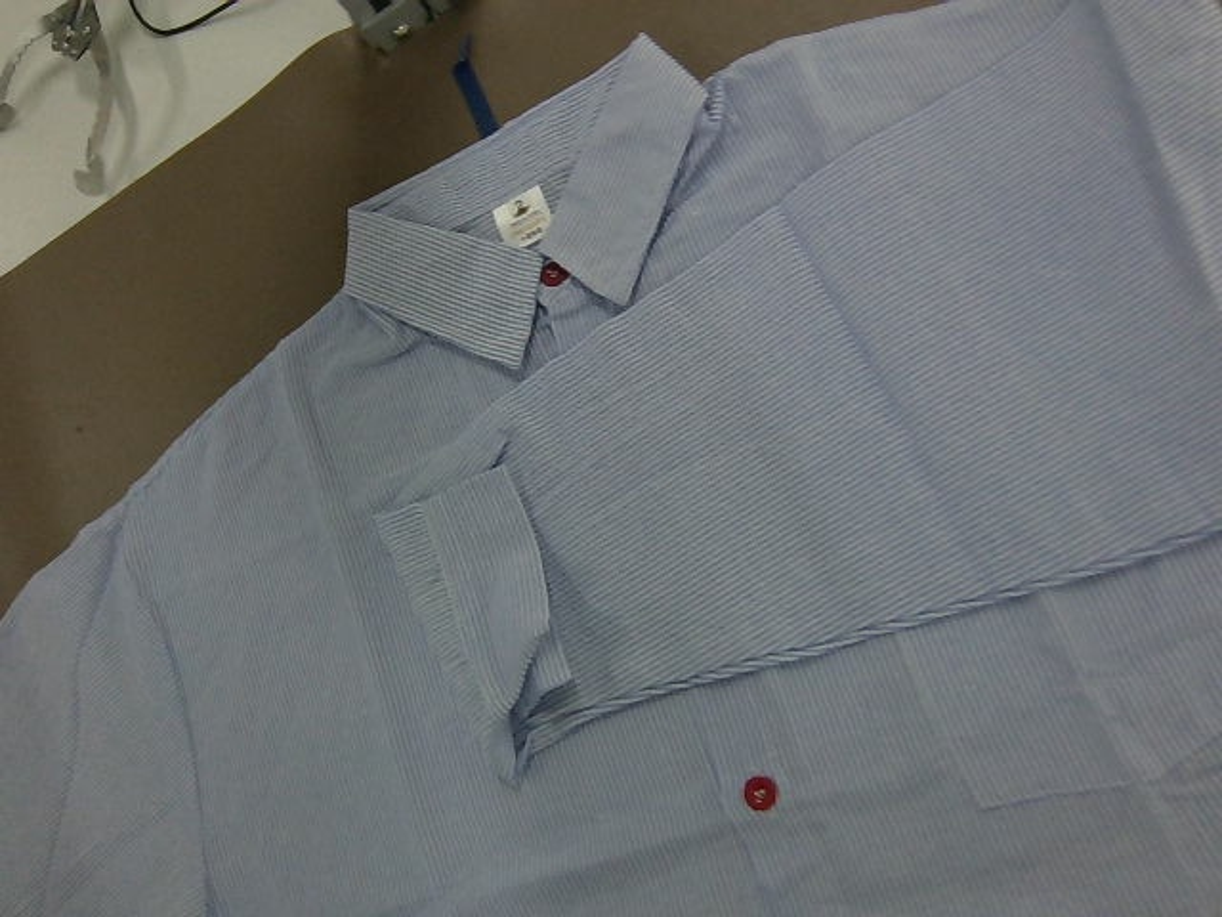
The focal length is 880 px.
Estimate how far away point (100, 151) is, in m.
0.646
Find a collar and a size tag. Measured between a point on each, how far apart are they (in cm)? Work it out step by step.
Collar: at (617, 128), depth ≈ 39.5 cm
Size tag: at (524, 218), depth ≈ 41.1 cm
Offset across the image ≈ 5.6 cm
Depth offset = 41.1 − 39.5 = 1.6 cm
Total distance = √(offset across the image² + depth offset²) = √(5.6² + 1.6²) = 5.8 cm
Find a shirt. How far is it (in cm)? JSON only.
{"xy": [231, 702], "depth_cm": 42.1}
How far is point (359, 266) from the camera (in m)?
0.428
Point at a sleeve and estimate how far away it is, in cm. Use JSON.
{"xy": [100, 801], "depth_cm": 43.7}
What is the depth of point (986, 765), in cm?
31.3
